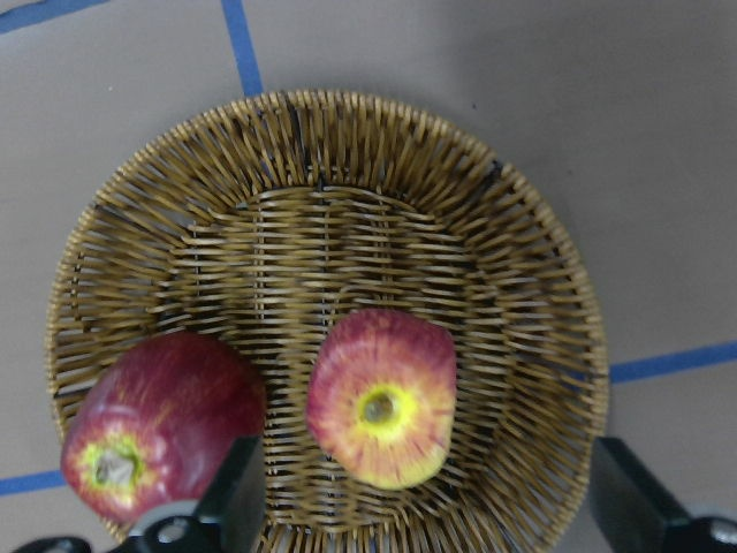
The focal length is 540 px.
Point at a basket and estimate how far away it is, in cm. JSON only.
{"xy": [282, 212], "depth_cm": 27.5}
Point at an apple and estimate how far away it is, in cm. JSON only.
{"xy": [382, 379], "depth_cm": 22.1}
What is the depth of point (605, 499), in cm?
13.1
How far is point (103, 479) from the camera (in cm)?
22.1
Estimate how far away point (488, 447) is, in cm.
28.2
